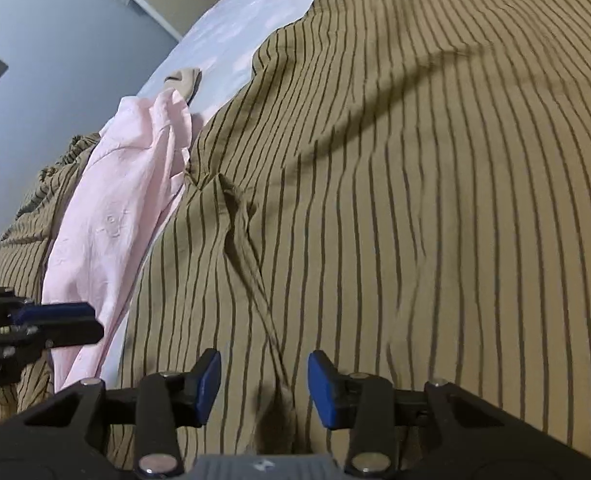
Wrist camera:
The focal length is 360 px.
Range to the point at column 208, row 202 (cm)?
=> The depth of the point at column 208, row 202 is 26.8 centimeters.
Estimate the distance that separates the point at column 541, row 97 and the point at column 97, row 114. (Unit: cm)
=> Measured point to point, the point at column 541, row 97 and the point at column 97, row 114 are 177.1 centimeters apart.
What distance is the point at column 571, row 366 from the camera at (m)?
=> In camera coordinates, the point at column 571, row 366 has a depth of 0.104 meters.
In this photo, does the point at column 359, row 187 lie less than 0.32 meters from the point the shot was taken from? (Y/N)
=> Y.
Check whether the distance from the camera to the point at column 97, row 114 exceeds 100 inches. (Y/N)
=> N.
